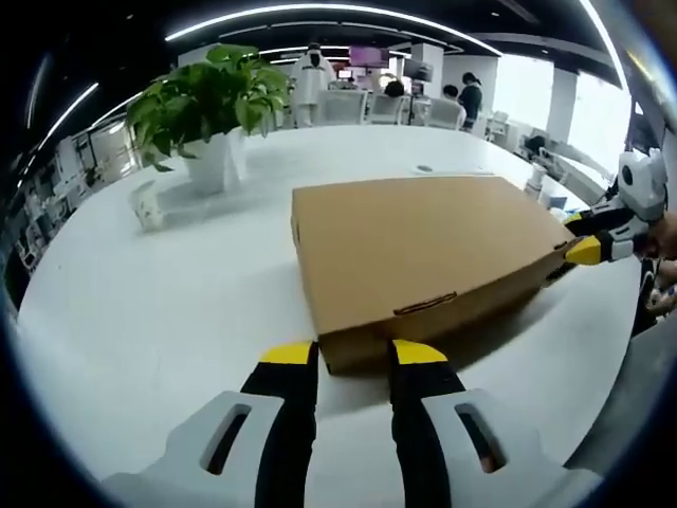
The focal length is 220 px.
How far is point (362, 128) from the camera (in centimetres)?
86.8

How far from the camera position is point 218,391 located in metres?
0.140

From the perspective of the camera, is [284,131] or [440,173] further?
[284,131]

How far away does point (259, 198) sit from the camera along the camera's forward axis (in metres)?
0.388

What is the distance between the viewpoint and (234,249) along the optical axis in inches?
11.02

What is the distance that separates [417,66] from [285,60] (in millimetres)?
4007

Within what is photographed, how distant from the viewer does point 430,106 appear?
236.9cm

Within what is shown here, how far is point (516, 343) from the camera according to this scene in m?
0.170

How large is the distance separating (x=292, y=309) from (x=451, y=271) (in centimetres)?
15.4

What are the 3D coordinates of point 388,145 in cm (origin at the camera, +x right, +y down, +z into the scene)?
(12.9, -31.5, 65.5)

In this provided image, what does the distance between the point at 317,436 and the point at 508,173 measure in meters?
0.800

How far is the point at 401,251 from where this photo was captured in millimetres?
145

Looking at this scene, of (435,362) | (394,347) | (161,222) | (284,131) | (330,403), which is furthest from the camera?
(284,131)

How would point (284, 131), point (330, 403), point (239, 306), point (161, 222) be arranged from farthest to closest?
point (284, 131), point (161, 222), point (239, 306), point (330, 403)

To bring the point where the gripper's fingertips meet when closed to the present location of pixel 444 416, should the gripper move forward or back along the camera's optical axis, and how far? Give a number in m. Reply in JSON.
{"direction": "back", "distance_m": 0.076}

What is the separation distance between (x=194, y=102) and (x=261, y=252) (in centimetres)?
29.5

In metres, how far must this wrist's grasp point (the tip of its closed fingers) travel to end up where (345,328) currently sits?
0.022

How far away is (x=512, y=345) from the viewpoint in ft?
0.555

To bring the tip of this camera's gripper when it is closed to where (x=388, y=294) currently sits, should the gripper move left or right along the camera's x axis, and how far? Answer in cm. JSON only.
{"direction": "right", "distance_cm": 2.5}

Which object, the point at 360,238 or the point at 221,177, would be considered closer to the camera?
the point at 360,238

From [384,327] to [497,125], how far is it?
5.186 m

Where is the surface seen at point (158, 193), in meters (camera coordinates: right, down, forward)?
(-0.541, -0.147, 0.455)

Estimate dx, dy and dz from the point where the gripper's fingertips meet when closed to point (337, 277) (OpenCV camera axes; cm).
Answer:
(-0.3, -3.2, 0.4)

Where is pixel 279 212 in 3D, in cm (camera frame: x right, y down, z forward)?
(-11.0, -5.3, 34.9)

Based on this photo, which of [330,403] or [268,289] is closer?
[330,403]

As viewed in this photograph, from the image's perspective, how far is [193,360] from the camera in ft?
0.516

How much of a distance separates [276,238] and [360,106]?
6.484 feet
